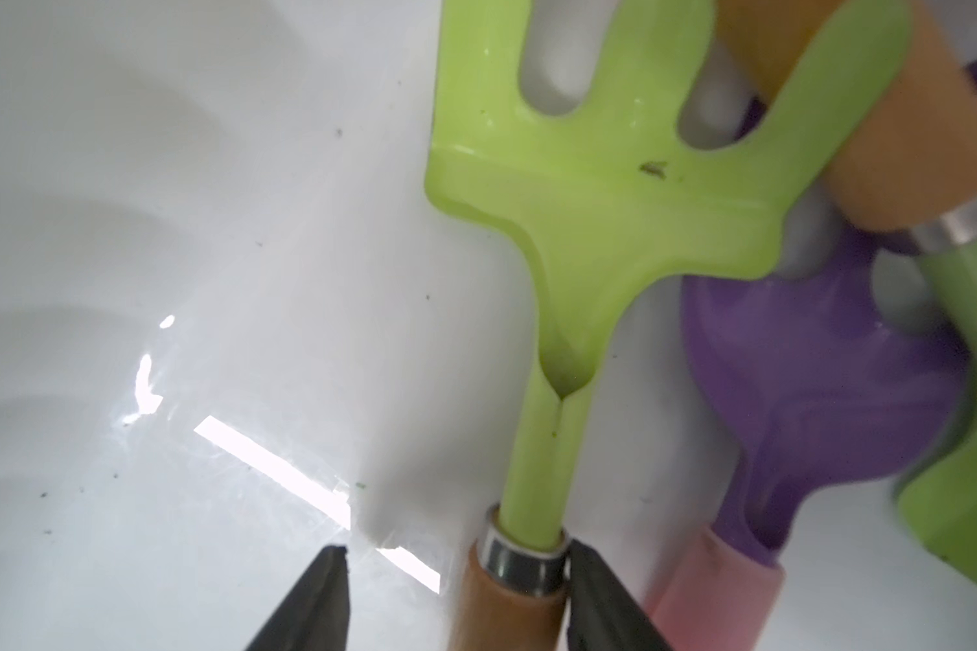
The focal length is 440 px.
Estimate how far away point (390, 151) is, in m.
0.091
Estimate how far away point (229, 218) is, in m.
0.089
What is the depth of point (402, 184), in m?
0.092
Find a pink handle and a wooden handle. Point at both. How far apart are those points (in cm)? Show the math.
Pink handle: at (711, 607), depth ≈ 9.4 cm
Wooden handle: at (504, 634), depth ≈ 9.0 cm
Gap across the image ≈ 4.5 cm
Depth gap = 9.4 − 9.0 = 0.4 cm
Straight-line distance = √(gap across the image² + depth gap²) = √(4.5² + 0.4²) = 4.5 cm
